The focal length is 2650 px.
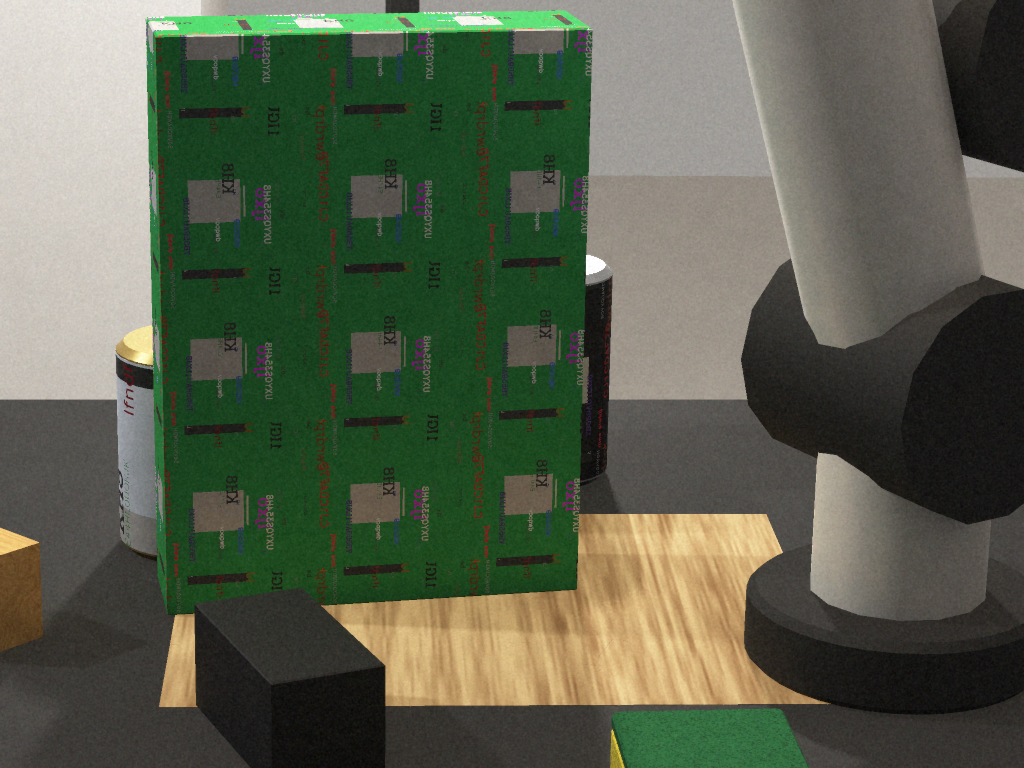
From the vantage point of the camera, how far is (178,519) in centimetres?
127.4

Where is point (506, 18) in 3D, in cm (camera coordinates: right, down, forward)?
(-0.3, -17.5, 126.9)

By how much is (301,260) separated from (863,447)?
27.9 centimetres

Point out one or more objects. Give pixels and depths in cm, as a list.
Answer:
- box (368, 302): 126.2 cm

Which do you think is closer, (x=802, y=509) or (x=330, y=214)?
(x=330, y=214)

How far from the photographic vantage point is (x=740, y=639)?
1.272m

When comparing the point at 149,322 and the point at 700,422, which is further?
the point at 149,322

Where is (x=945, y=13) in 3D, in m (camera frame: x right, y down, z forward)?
(0.187, -0.160, 1.146)

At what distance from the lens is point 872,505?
1195 mm

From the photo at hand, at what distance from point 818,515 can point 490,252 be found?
0.200 meters

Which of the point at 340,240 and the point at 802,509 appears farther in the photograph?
the point at 802,509

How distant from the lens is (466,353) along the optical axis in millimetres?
1280

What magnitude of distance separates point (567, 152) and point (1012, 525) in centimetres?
35.2

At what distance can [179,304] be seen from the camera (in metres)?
1.243

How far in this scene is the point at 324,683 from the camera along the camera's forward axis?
1099 millimetres

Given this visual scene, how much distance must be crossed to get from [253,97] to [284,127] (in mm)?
20

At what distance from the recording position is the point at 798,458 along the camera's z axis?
5.040ft

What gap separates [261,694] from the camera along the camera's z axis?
43.32 inches
